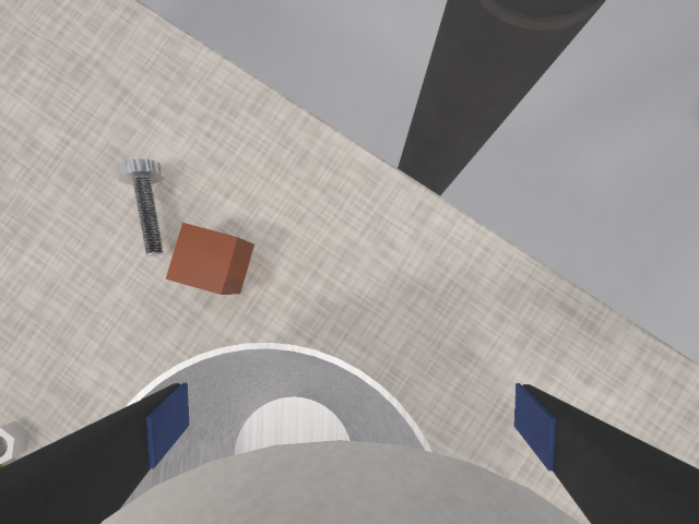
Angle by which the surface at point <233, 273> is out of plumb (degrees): 1°
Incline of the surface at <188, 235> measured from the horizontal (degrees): 0°
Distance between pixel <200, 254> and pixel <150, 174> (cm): 6 cm
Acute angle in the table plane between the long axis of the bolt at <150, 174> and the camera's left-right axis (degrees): 78°
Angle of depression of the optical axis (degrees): 86°
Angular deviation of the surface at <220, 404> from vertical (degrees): 33°
